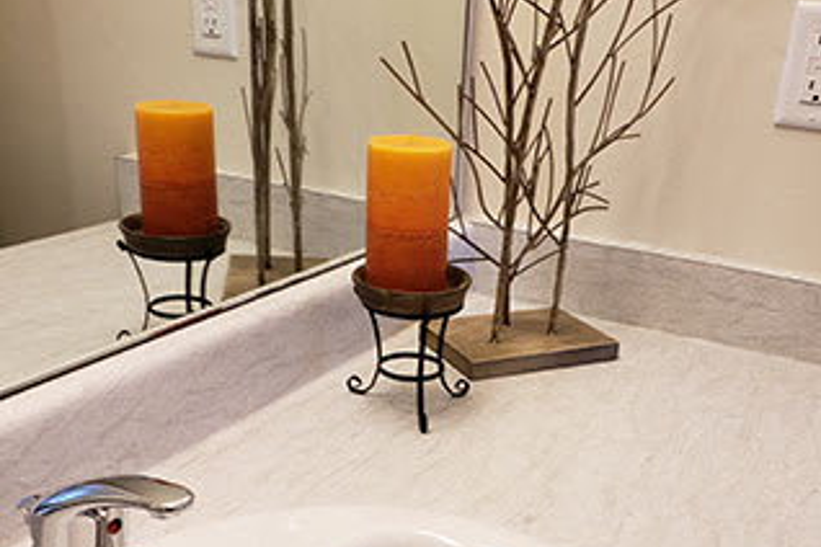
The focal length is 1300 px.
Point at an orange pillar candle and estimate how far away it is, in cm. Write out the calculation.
Location: (409, 212)
Opposite edges: (406, 290), (409, 138)
Size in pixels = √((409 − 406)² + (290 − 138)²) = 152 px
Physical size ≈ 12.4 cm
Depth = focal length × physical size / size in pixels = 1300 × 12.4 / 152 = 106.1 cm
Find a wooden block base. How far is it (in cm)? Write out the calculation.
Location: (522, 344)
Opposite edges: (432, 344), (618, 344)
Size in pixels = 618 − 432 = 186 px
Physical size ≈ 17.3 cm
Depth = focal length × physical size / size in pixels = 1300 × 17.3 / 186 = 120.9 cm
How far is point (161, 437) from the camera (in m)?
0.988
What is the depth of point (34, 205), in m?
0.951
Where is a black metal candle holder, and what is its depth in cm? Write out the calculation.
Location: (422, 354)
Opposite edges: (411, 292), (422, 432)
Size in pixels = √((422 − 411)² + (432 − 292)²) = 140 px
Physical size ≈ 11.4 cm
Depth = focal length × physical size / size in pixels = 1300 × 11.4 / 140 = 105.9 cm
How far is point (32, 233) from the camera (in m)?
0.956
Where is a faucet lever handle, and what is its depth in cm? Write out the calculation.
Location: (91, 514)
Opposite edges: (32, 532), (187, 488)
Size in pixels = √((187 − 32)² + (532 − 488)²) = 161 px
Physical size ≈ 9.0 cm
Depth = focal length × physical size / size in pixels = 1300 × 9.0 / 161 = 72.7 cm
